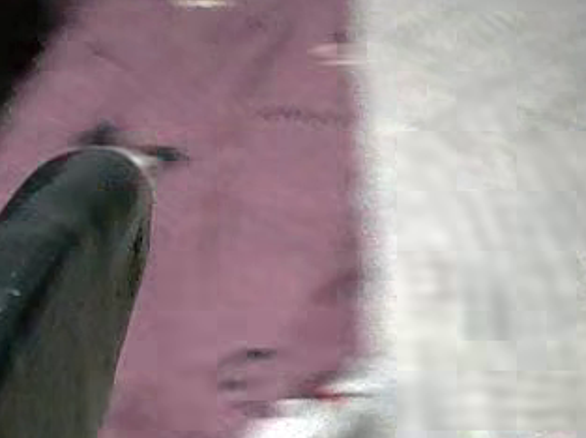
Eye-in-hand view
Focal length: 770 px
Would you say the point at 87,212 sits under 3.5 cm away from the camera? no
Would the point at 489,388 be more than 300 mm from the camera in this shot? yes
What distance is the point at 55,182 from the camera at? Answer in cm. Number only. 8.7
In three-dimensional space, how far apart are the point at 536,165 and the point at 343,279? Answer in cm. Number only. 28.4
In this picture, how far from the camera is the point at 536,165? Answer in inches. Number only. 30.9
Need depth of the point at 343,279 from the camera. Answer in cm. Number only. 63.1
